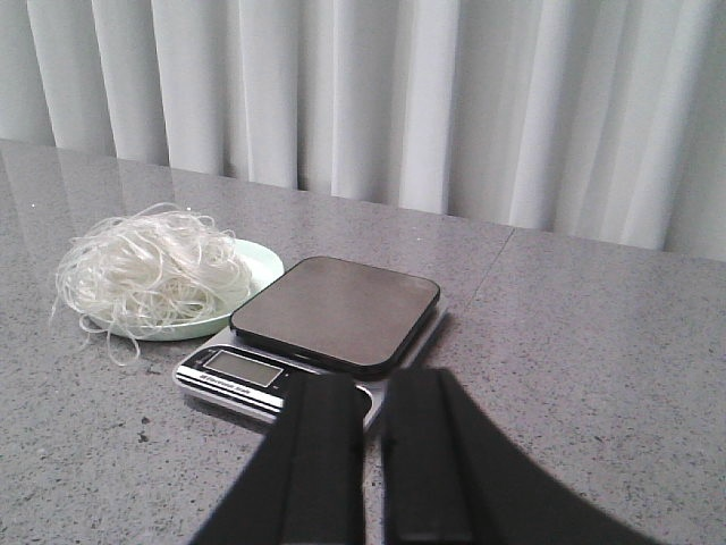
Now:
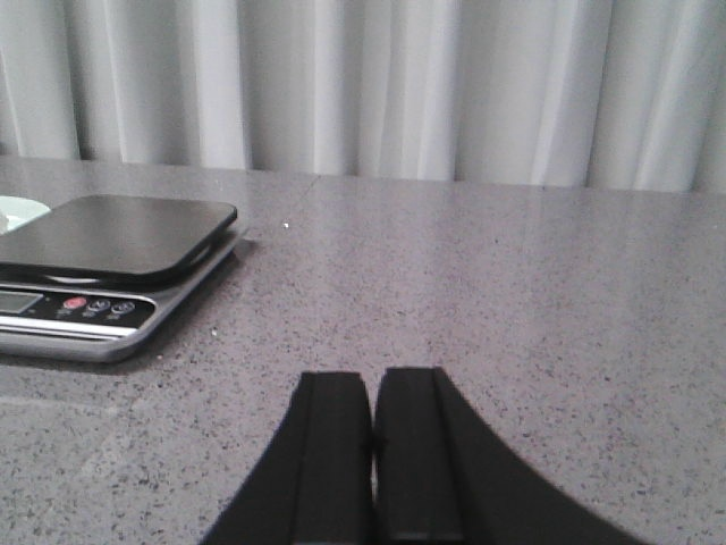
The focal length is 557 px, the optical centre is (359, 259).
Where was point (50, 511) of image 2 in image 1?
out of view
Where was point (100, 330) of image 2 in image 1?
hidden
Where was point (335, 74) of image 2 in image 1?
[544, 131]
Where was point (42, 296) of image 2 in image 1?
[282, 371]
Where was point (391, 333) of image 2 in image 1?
[588, 463]
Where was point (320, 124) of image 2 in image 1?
[521, 178]
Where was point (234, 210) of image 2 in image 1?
[437, 290]
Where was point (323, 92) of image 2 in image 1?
[530, 148]
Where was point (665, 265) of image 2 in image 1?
out of view
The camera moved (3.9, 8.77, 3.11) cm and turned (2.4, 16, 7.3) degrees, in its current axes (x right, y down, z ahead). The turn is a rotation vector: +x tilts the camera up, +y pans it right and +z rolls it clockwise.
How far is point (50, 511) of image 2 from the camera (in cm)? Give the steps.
In image 1: out of view, so can't triangulate
Depth by eye ≈ 22.6 cm
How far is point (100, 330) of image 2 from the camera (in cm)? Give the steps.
In image 1: hidden, so can't triangulate
Depth by eye ≈ 31.0 cm
